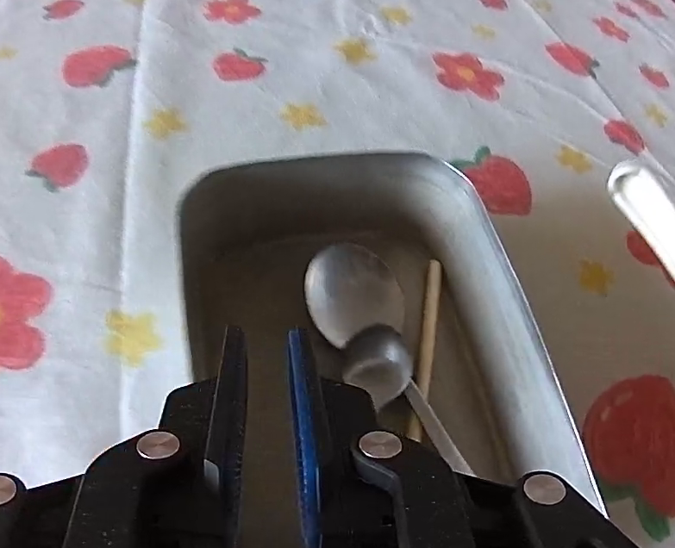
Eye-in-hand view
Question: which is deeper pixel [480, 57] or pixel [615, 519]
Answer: pixel [480, 57]

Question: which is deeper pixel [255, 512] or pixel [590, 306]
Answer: pixel [590, 306]

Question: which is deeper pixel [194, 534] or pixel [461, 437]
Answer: pixel [461, 437]

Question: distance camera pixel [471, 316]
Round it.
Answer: around 23 centimeters

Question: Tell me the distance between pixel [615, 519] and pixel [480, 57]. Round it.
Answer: around 33 centimeters

